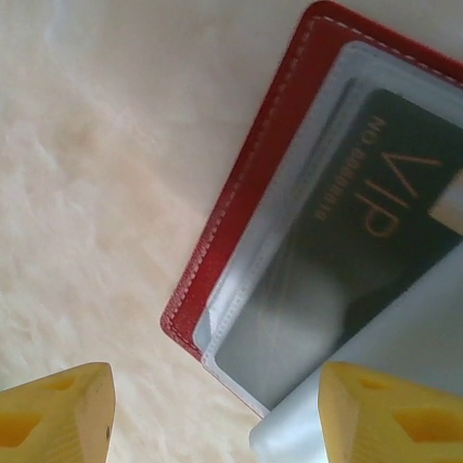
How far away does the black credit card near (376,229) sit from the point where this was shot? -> 91 millimetres
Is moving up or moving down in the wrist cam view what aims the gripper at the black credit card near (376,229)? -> Up
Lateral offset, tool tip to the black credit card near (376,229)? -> Right 34 millimetres
